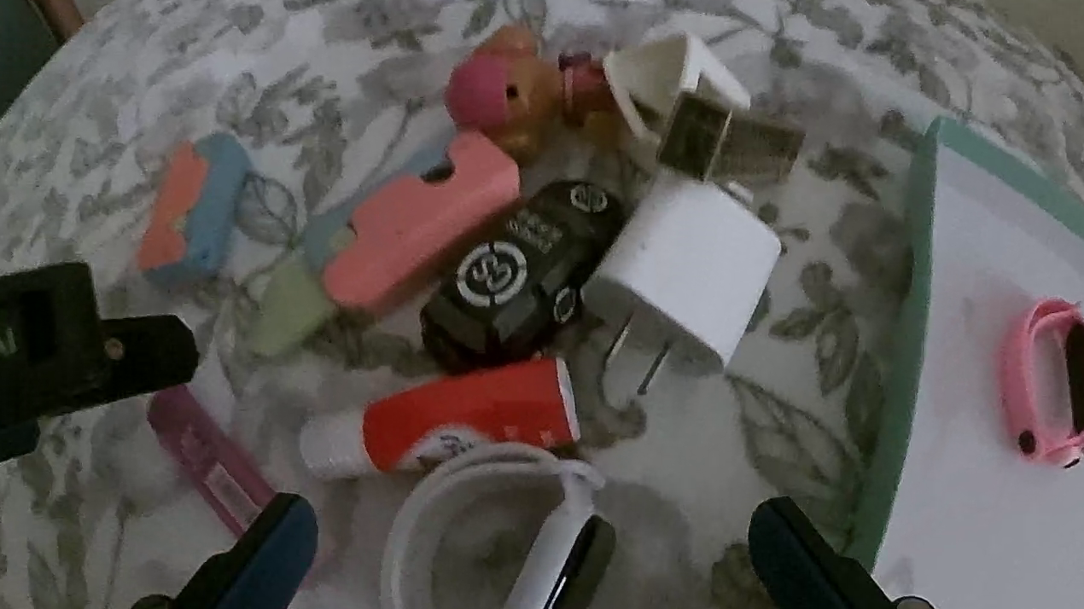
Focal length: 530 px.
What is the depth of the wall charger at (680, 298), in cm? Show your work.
Actual span: about 4.0 cm
Opposite edges: (608, 252), (741, 337)
Apparent span = sqrt((741 - 608)^2 + (337 - 252)^2) = 158 px
Distance = focal length * actual span / apparent span = 530 * 4.0 / 158 = 13.4 cm
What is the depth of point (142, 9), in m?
0.351
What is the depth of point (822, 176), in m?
0.168
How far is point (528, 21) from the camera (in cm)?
21.4
